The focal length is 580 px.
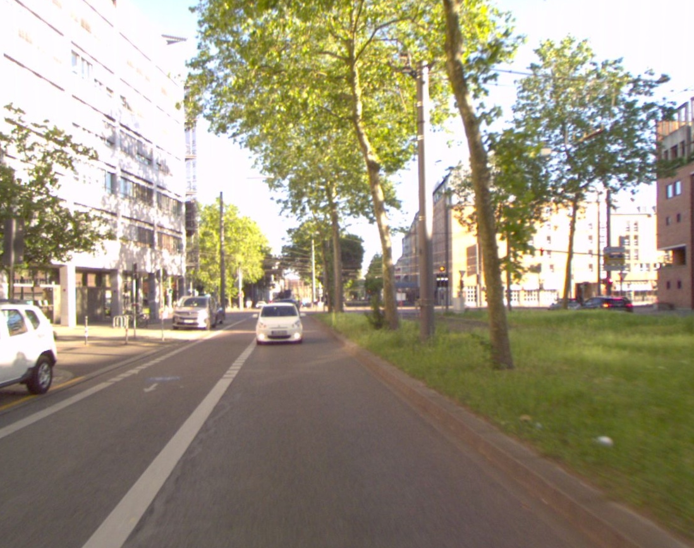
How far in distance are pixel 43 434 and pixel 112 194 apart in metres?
33.8

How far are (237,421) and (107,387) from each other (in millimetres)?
4500

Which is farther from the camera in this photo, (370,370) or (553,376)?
(370,370)

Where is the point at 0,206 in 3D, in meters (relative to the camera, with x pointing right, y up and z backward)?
(-13.10, 2.54, -20.55)

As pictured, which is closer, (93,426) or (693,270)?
(93,426)

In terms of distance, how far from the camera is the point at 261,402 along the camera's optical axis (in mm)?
9240

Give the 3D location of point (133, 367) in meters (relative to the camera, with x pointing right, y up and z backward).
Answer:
(-5.72, -2.47, -14.62)

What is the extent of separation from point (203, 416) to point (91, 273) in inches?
1383

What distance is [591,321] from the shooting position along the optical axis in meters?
24.3

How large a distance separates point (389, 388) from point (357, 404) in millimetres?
1689

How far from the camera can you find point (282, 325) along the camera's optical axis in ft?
65.3

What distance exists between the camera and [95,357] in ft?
53.6

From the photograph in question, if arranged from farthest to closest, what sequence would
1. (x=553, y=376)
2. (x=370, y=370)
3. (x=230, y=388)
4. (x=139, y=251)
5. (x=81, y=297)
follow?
1. (x=139, y=251)
2. (x=81, y=297)
3. (x=370, y=370)
4. (x=230, y=388)
5. (x=553, y=376)

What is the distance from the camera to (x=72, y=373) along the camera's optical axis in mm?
12896

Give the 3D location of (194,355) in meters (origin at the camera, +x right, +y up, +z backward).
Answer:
(-4.84, -2.55, -17.44)

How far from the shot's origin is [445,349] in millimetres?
13514

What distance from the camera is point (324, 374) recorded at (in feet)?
40.5

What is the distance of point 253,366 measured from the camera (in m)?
14.1

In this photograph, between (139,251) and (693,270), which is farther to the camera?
(693,270)

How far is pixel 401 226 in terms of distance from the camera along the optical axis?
20.3 metres

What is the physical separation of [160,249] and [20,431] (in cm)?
3971

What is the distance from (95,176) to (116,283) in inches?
292

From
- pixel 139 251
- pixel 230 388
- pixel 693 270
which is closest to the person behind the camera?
pixel 230 388
